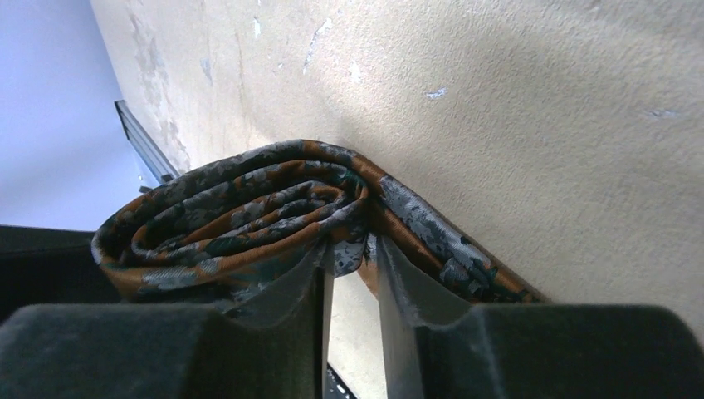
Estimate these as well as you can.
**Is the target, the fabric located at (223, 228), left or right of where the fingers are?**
left

